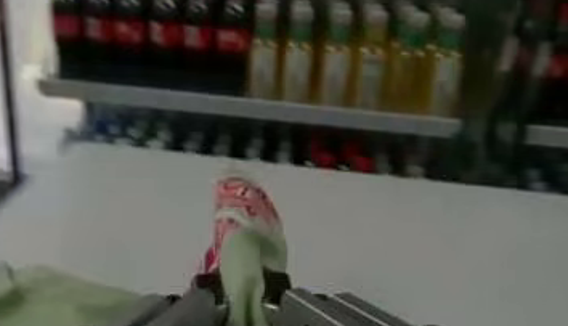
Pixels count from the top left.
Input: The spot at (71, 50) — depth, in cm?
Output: 106.7
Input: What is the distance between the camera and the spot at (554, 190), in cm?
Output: 124.2
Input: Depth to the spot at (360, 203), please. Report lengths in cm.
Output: 59.7
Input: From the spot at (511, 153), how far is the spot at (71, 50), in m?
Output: 0.894
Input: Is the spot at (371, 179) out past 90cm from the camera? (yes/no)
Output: no
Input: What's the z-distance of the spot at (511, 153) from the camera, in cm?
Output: 103.2
